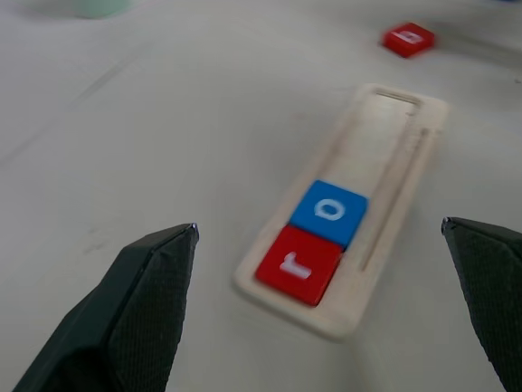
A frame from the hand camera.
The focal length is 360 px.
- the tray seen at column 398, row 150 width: 7 cm
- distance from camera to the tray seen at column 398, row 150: 22 cm
